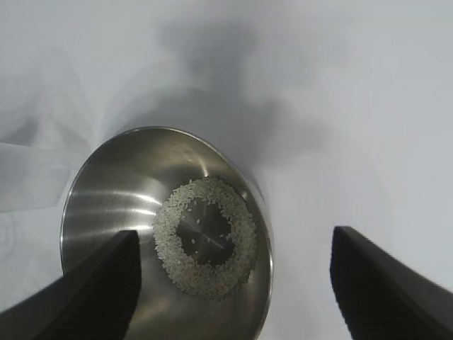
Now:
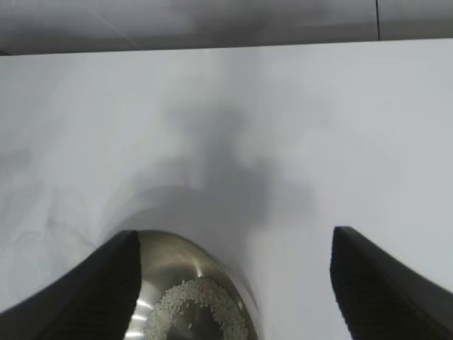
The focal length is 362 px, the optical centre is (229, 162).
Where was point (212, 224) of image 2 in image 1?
[219, 125]
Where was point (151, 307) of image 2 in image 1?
[160, 204]
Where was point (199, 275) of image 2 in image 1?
[206, 175]
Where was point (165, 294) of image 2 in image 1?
[173, 192]
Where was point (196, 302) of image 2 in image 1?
[204, 199]
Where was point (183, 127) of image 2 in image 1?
[185, 19]
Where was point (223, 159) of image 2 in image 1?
[229, 55]
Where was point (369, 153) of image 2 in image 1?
[392, 42]
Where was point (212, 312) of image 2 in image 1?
[220, 209]
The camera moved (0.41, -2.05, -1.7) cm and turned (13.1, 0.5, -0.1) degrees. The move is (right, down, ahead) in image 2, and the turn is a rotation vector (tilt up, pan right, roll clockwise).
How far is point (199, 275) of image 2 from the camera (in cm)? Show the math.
Match in image 1: (206, 175)
Lens distortion: small
Corrected for the turn = (206, 175) rotated by (-13.1, -0.5, 0.1) degrees = (202, 260)
Disparity in y = 260 - 275 = -15 px
Pixels from centre = 260 - 162 = 98 px
Depth = (focal length * move down - pixels from centre * move ahead) / disparity = (362 * (-2.05) - 98 * (-1.7)) / (-15) = (-742.1 - (-166.6)) / (-15) = -575.5 / (-15) = 38.4 cm
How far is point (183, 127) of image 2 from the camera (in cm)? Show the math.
Match in image 1: (185, 19)
Lens distortion: small
Corrected for the turn = (185, 19) rotated by (-13.1, -0.5, 0.1) degrees = (185, 108)
Disparity in y = 108 - 127 = -19 px
Pixels from centre = 108 - 162 = -54 px
Depth = (focal length * move down - pixels from centre * move ahead) / disparity = (362 * (-2.05) - (-54) * (-1.7)) / (-19) = (-742.1 - 91.8) / (-19) = -833.9 / (-19) = 43.9 cm
